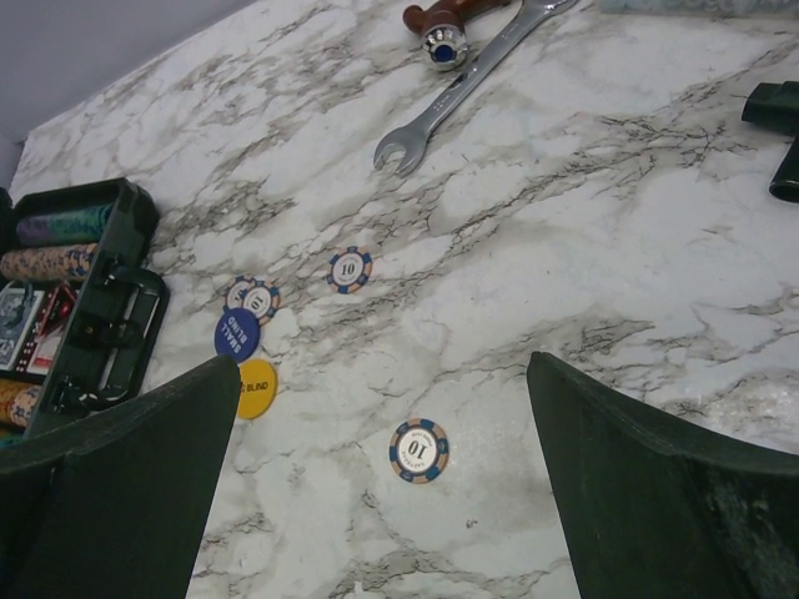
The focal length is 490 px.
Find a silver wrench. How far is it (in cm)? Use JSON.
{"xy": [408, 137], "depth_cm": 40.2}
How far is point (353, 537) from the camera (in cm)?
31.1
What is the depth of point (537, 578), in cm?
25.9
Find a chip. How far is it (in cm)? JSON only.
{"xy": [420, 446], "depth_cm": 31.3}
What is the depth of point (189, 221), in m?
0.507
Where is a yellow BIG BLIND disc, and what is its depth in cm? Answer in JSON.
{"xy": [259, 377], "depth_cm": 39.0}
